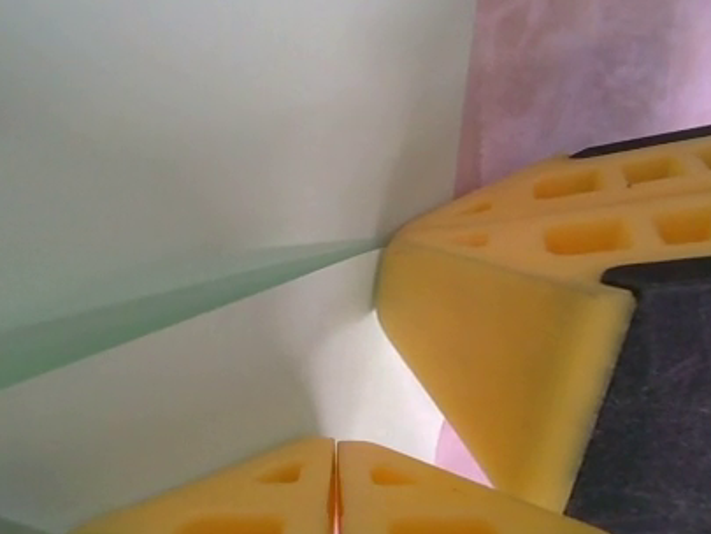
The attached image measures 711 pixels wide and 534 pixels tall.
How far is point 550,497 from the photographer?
0.261 feet

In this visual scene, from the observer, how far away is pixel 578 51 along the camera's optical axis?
0.422 ft

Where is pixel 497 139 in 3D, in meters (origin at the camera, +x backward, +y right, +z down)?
(-0.118, 0.024, -0.022)

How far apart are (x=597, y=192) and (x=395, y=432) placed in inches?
2.21

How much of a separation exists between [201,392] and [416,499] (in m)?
0.030

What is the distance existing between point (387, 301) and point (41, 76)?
60 mm

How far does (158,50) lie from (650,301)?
55mm

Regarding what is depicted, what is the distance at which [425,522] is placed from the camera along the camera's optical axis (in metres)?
0.074

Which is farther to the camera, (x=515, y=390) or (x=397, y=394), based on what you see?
(x=397, y=394)

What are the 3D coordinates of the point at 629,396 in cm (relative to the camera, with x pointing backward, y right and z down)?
(-7.3, 2.8, 1.3)

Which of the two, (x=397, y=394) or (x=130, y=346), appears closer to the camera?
(x=130, y=346)

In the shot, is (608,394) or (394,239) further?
(394,239)

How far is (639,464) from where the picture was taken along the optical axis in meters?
0.076

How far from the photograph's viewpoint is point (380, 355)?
0.114 metres

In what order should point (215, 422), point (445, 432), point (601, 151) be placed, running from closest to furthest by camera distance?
1. point (215, 422)
2. point (601, 151)
3. point (445, 432)

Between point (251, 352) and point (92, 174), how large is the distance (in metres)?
0.035

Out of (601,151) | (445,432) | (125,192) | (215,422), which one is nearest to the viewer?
(125,192)

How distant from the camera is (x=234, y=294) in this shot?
86mm

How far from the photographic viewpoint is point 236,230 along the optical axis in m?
0.083

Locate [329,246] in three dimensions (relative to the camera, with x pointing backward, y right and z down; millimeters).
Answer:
(-96, -4, -3)

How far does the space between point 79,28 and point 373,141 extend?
4.4 cm

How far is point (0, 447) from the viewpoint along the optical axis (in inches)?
2.77

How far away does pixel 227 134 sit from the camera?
77 millimetres
